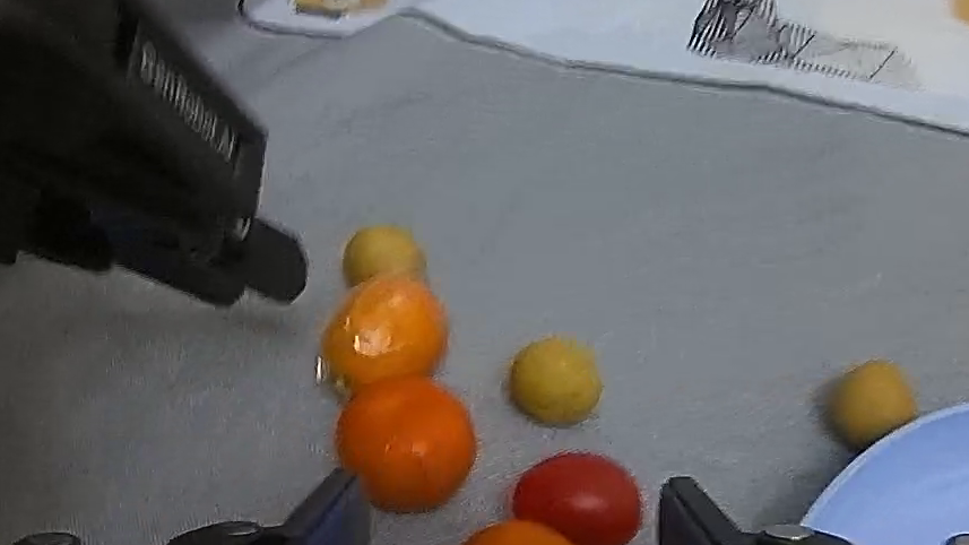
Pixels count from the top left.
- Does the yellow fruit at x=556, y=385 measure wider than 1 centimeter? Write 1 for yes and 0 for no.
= 1
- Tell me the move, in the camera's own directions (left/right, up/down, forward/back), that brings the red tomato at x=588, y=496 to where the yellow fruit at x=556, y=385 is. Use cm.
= 0.6 to the left; 2.5 up; 3.4 forward
